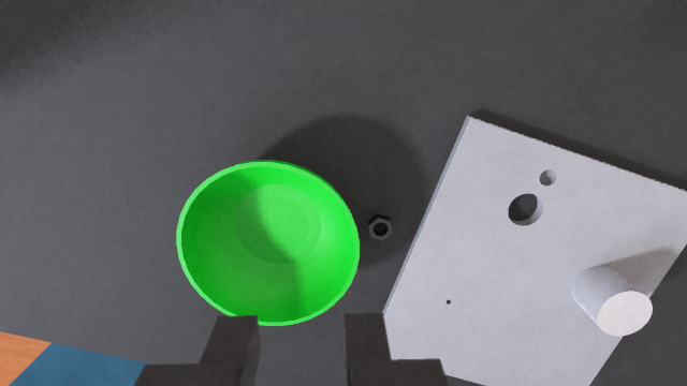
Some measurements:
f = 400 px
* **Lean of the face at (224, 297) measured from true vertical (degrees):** 13 degrees
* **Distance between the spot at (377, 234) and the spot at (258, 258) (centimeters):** 9.1cm
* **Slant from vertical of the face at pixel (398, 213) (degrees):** 90 degrees
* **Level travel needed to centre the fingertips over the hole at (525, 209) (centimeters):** 14.2cm
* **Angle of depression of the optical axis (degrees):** 71 degrees
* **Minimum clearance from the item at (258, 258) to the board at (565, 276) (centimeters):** 4.8cm
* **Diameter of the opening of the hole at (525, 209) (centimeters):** 2.5cm
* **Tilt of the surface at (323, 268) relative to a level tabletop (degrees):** 50 degrees
